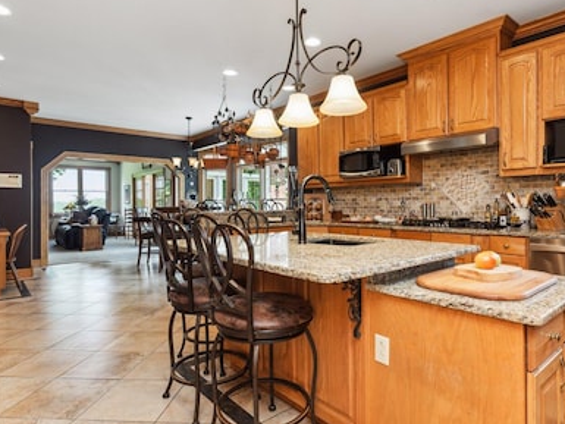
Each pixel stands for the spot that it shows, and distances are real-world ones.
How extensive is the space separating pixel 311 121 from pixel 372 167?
2263 millimetres

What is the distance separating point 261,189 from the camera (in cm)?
771

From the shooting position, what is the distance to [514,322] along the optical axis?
1.13m

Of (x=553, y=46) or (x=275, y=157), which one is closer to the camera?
(x=553, y=46)

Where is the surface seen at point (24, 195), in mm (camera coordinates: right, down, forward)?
(-4018, -270, 6266)

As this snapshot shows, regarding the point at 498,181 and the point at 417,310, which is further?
the point at 498,181

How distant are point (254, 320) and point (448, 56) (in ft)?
10.2

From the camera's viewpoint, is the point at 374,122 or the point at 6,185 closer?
the point at 374,122

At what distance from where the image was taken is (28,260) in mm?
6429

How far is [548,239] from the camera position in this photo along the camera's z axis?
265 centimetres

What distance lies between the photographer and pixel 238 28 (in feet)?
10.8

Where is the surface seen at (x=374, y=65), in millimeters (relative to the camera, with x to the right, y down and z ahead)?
(1024, -1616, 4154)

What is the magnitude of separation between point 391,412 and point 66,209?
44.6 feet

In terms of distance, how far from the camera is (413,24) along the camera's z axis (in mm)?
3149

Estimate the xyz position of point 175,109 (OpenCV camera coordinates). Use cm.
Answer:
(-172, -168, 632)

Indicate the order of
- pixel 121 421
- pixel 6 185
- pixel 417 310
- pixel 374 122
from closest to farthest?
1. pixel 417 310
2. pixel 121 421
3. pixel 374 122
4. pixel 6 185

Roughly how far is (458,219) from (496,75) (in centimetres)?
136

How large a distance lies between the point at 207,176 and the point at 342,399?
27.8 ft

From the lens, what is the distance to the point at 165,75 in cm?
461

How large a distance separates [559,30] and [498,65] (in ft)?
1.63

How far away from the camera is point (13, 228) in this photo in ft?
20.5

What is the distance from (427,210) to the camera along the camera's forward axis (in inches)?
162

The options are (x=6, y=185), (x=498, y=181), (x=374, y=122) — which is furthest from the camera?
(x=6, y=185)
